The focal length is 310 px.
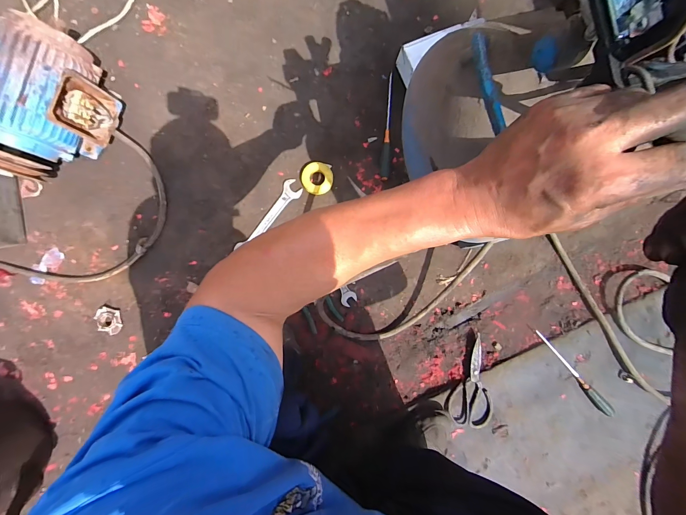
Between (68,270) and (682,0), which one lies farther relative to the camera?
(68,270)

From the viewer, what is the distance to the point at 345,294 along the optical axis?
0.709 m

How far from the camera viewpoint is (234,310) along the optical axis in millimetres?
275

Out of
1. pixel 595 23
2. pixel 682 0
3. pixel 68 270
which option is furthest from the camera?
pixel 68 270

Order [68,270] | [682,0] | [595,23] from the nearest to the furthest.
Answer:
[682,0], [595,23], [68,270]

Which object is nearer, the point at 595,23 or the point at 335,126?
the point at 595,23

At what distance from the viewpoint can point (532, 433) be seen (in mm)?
709

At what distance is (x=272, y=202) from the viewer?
0.711 m

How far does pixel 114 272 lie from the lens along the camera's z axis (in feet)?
2.235

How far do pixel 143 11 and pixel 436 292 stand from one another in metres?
0.946

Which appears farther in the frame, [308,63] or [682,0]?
[308,63]

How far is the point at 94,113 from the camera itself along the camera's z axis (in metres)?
0.612

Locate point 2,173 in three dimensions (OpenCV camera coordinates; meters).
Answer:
(-0.652, -0.161, 0.585)

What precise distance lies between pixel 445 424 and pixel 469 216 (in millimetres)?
598

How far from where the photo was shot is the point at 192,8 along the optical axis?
0.712 meters

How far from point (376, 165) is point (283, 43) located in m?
0.363

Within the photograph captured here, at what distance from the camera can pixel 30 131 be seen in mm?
557

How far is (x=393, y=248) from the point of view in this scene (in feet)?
0.822

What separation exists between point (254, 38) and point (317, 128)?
25.4 cm

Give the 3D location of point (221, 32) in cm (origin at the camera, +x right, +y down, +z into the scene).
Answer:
(-28.4, -52.8, 71.6)

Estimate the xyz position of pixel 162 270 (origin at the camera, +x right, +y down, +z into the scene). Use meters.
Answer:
(-0.405, 0.028, 0.686)

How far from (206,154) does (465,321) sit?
2.392 ft

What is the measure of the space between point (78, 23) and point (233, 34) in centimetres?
34.0
